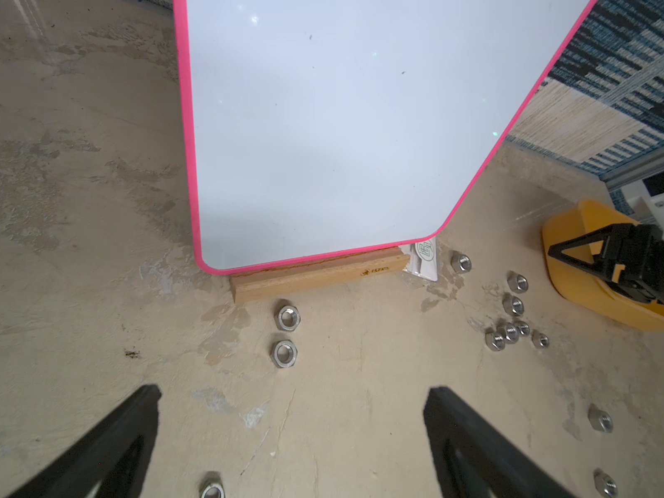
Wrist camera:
- If the robot moves its gripper to the right, does the gripper move away from the wooden stand located at x=272, y=282?
= Yep.
- Horizontally in the frame, is the hand to the right or left of the whiteboard located at x=352, y=106?
= left
- down or up in the image to keep the gripper away from the whiteboard located at x=352, y=106?
= down
- For the whiteboard located at x=352, y=106 to reach the wooden stand located at x=272, y=282, which vertical direction in the image does it need to move?
= down
